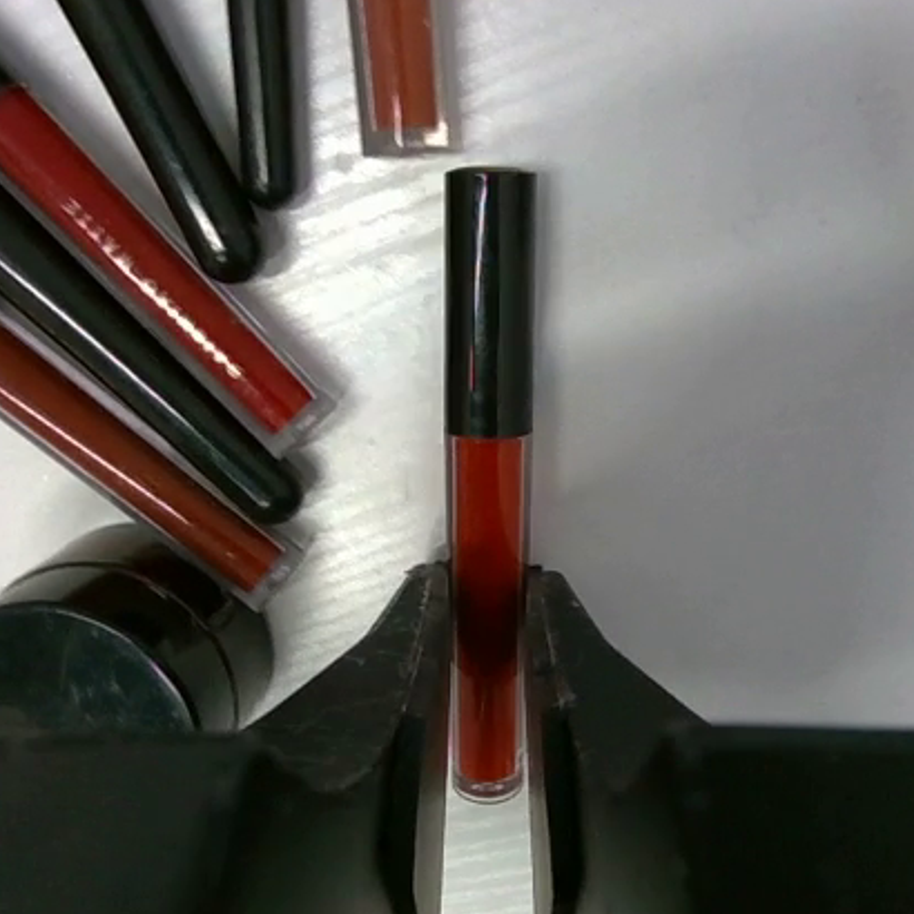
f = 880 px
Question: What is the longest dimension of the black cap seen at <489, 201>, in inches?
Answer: about 1.5 in

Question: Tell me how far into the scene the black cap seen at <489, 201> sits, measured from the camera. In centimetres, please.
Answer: about 12.2 cm

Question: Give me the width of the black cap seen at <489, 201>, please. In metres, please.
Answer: about 0.013 m

